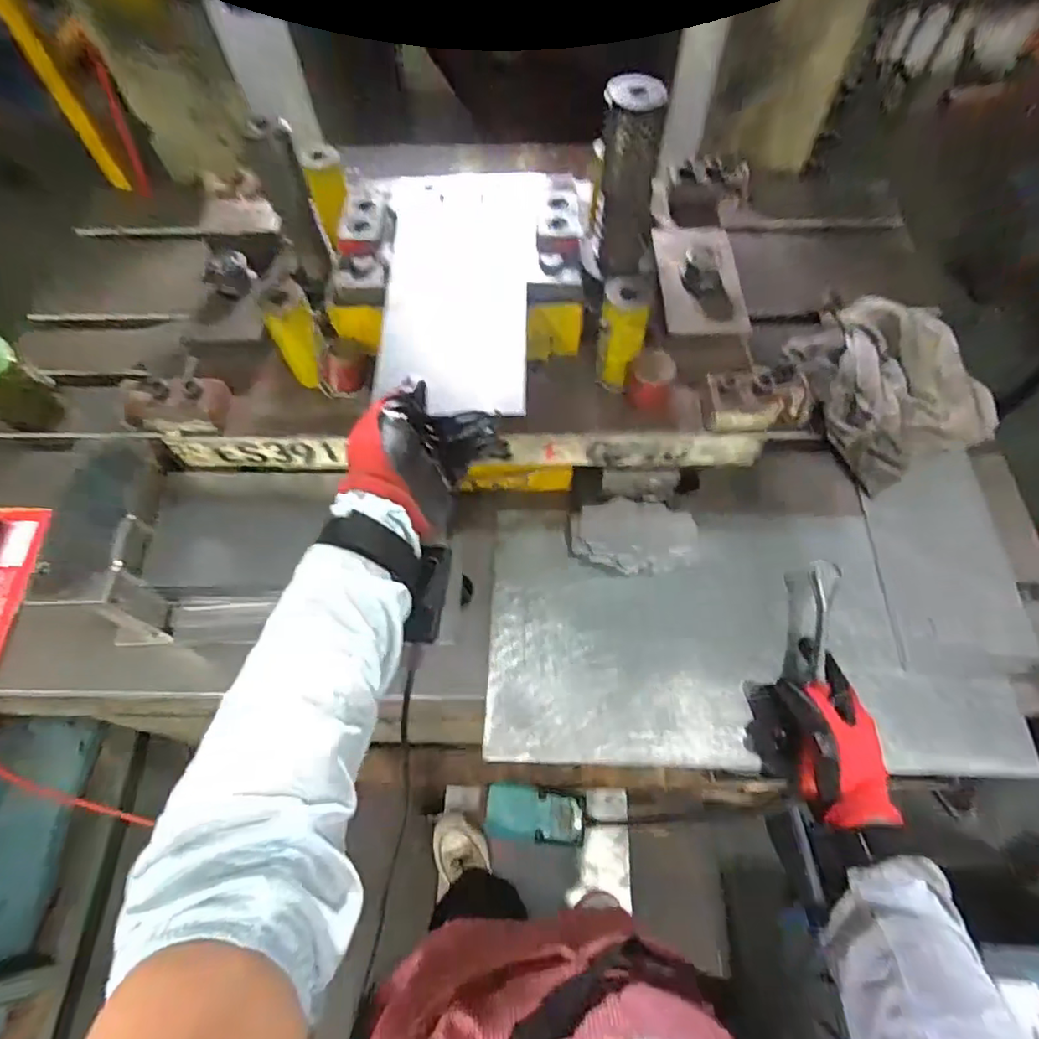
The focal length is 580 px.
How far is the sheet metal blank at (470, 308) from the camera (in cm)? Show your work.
Endpoints: (460, 174), (460, 411)
Actual span ≈ 21.3 cm
Apparent span = 411 − 174 = 237 px
Depth = focal length × actual span ÷ apparent span = 580 × 21.3 ÷ 237 = 52.1 cm
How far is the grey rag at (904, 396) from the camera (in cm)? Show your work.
Endpoints: (853, 301), (931, 456)
Actual span ≈ 20.2 cm
Apparent span = √((931 − 853)² + (456 − 301)²) = 174 px
Depth = focal length × actual span ÷ apparent span = 580 × 20.2 ÷ 174 = 67.3 cm
